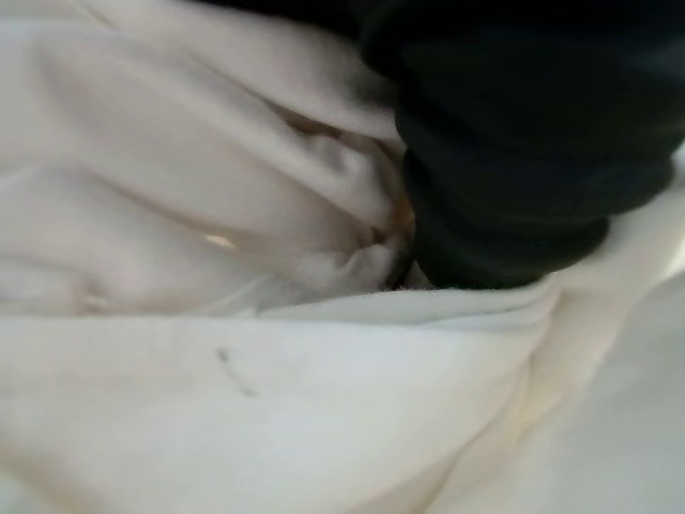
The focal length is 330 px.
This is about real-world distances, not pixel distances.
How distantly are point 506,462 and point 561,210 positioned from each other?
0.114 meters

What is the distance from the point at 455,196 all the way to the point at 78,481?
0.136 metres

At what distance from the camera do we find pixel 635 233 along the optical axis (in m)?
0.089

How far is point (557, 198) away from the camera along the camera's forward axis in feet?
0.201

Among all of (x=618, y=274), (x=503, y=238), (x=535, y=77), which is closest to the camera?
(x=535, y=77)

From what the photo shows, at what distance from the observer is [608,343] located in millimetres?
114

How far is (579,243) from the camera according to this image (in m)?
0.074

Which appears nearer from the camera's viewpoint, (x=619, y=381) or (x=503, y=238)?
(x=503, y=238)

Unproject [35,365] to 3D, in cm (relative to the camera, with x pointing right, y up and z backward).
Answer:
(-9.3, -2.6, -9.8)

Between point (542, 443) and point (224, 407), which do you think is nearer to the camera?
point (224, 407)

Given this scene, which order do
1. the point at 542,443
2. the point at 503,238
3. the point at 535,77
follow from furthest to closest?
1. the point at 542,443
2. the point at 503,238
3. the point at 535,77

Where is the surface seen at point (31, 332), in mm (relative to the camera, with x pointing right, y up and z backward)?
(-94, -16, -97)

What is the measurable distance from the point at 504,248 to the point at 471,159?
23mm

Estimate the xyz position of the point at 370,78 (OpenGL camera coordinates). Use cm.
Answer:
(0.4, 4.0, -6.8)

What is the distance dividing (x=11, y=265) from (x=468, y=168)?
132mm

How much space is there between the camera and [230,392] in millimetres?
100

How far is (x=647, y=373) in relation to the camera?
0.468 feet

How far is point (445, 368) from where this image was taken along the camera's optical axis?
0.267 feet

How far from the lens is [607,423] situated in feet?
0.449

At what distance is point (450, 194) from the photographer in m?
0.071

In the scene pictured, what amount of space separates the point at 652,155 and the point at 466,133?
0.106ft

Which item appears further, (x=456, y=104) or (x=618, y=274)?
(x=618, y=274)

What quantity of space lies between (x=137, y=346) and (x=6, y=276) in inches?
1.84
